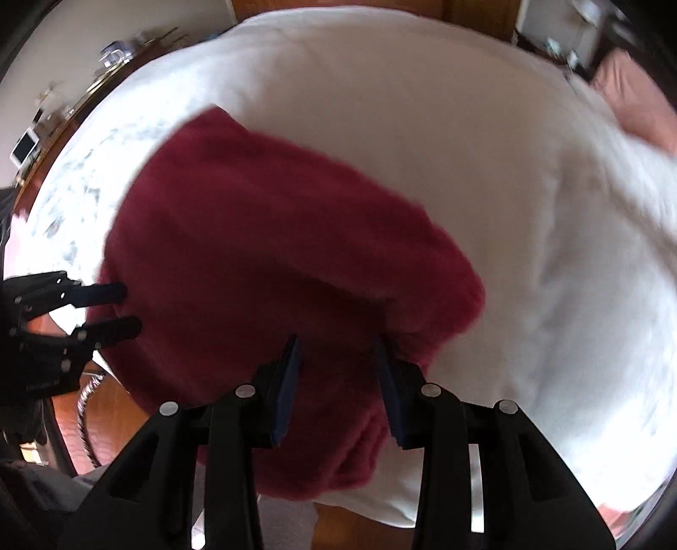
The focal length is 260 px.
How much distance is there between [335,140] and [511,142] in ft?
0.86

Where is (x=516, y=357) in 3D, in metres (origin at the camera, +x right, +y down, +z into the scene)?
(0.182, 0.079, 0.206)

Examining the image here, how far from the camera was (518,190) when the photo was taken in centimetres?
24.8

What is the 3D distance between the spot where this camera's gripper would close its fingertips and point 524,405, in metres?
0.23

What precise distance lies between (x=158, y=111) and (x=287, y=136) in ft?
1.37

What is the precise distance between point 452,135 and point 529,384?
0.33m

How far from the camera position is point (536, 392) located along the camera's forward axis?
19.4cm

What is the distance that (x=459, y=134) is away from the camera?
29.8 centimetres

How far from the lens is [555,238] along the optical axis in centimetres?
22.0

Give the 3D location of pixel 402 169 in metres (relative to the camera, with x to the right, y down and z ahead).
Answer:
(0.082, -0.133, 0.291)

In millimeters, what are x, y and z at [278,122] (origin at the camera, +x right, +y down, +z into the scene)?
(-86, -237, 338)

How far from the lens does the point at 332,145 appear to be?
1.025ft

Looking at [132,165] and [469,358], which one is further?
[132,165]

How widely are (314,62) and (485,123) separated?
340 millimetres

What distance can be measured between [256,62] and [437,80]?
38.0 centimetres

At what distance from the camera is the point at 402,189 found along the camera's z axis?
281 millimetres

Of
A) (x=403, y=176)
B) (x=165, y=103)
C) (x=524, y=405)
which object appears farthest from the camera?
(x=165, y=103)

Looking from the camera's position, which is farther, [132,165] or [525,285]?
[132,165]

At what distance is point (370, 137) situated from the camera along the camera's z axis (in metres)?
0.31

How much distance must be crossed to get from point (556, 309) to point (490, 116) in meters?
0.31

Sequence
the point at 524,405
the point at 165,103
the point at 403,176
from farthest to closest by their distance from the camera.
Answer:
the point at 165,103 > the point at 403,176 > the point at 524,405

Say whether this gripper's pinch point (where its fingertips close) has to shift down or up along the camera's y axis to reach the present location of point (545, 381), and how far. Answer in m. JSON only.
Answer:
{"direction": "down", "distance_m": 0.073}

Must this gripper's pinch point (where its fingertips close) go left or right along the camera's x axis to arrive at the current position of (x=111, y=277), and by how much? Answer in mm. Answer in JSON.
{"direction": "left", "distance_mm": 189}

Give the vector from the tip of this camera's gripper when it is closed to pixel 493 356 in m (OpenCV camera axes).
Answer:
(0.153, 0.039, 0.082)

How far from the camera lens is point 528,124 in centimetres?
29.3

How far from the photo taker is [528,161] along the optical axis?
0.26m

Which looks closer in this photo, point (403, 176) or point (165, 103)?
point (403, 176)
